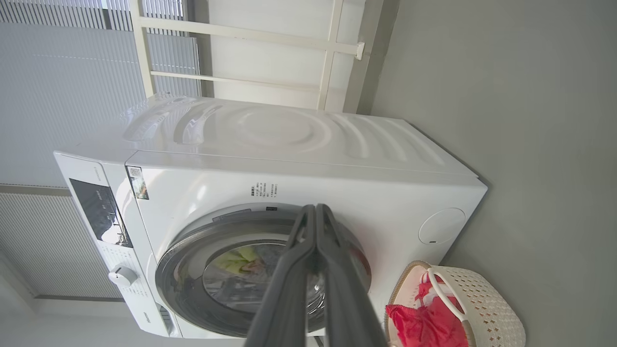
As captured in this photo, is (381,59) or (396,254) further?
(381,59)

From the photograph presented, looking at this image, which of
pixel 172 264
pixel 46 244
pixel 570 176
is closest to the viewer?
pixel 570 176

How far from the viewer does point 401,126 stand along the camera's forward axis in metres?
0.679

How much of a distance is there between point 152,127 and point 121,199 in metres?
0.157

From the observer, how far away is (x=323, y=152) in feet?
1.587

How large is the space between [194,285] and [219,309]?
0.122m

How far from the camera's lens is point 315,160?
1.471ft

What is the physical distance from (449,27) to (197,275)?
0.846 m

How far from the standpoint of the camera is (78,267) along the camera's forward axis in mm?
1435

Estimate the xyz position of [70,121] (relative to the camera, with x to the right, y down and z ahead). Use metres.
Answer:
(-1.075, -0.229, 1.020)

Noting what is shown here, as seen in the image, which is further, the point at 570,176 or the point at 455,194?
the point at 455,194

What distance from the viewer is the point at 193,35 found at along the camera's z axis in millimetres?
912

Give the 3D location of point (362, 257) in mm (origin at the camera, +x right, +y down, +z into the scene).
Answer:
(105, 167, 462)

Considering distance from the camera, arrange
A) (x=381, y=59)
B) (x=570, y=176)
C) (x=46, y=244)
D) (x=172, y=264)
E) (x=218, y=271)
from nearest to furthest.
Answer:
(x=570, y=176) → (x=172, y=264) → (x=218, y=271) → (x=381, y=59) → (x=46, y=244)

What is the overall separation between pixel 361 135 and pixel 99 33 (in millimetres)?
1087

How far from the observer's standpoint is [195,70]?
0.970 m

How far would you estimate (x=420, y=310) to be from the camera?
434 mm

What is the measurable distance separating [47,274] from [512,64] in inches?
98.38

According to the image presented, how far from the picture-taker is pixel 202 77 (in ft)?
3.147

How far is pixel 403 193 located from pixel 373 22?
740mm

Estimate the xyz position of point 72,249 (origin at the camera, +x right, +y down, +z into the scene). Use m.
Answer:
(-1.430, 0.466, 1.365)

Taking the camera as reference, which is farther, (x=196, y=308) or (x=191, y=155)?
(x=196, y=308)

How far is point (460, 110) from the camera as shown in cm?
55.4
